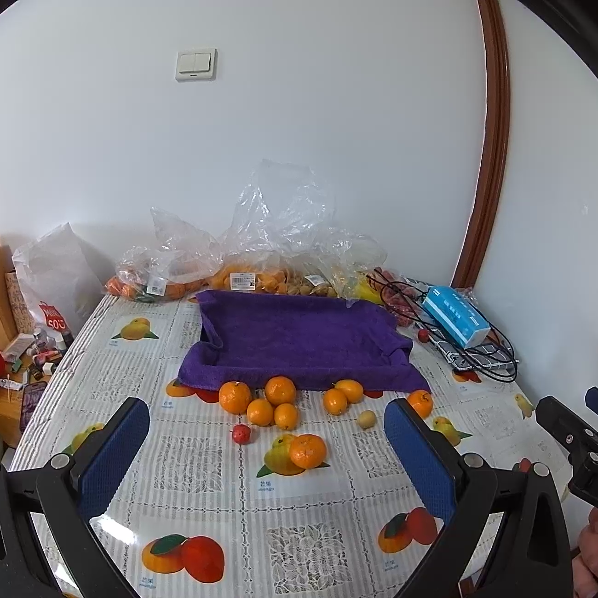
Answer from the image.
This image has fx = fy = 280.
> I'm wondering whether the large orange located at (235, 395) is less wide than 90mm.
Yes
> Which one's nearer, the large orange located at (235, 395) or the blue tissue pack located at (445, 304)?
large orange
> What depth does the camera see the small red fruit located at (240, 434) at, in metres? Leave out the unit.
0.309
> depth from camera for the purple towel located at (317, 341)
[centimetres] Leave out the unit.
49.2
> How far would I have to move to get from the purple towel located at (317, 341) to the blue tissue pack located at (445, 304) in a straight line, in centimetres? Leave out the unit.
31.0
